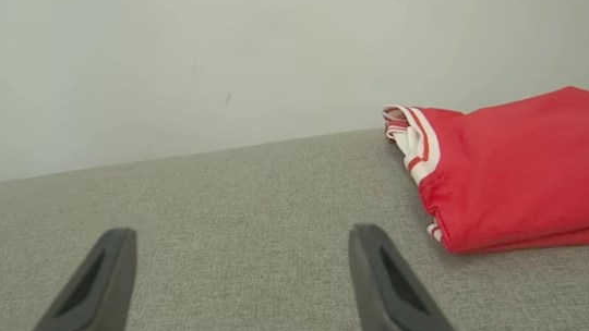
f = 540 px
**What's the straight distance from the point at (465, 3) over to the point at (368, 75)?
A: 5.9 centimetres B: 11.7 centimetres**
B

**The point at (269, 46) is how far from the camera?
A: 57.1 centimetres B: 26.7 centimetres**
A

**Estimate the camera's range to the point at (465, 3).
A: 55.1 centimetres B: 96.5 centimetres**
A

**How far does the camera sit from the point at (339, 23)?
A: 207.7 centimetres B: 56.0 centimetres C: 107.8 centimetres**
B

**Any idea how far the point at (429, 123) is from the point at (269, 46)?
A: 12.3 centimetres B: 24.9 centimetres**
B

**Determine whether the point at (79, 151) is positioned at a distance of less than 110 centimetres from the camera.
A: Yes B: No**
A

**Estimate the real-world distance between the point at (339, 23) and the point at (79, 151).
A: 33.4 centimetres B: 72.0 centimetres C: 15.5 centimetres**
A

